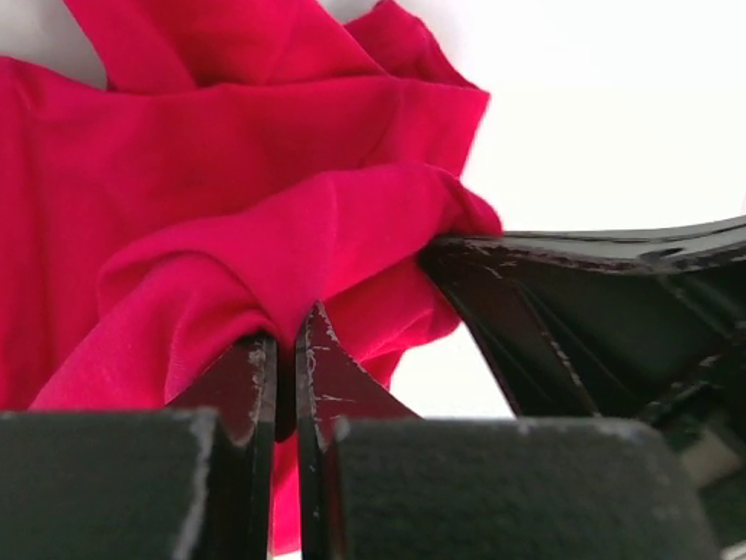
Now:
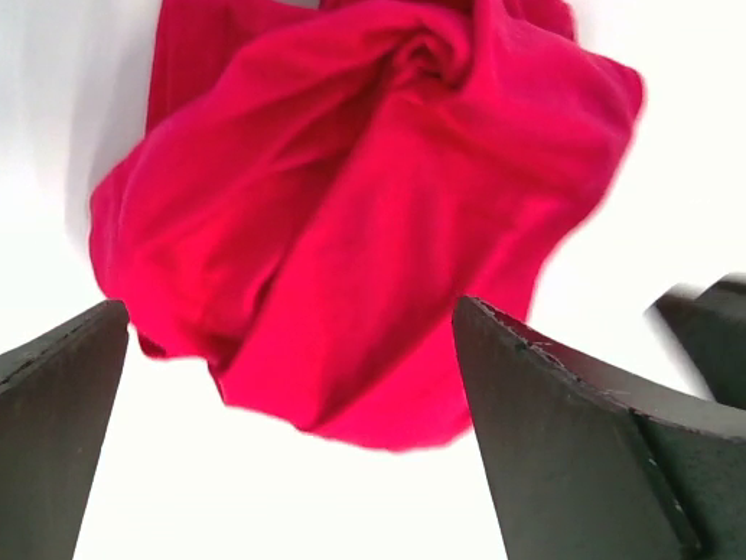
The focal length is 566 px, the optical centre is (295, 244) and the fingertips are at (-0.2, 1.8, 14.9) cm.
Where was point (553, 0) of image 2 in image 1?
[397, 19]
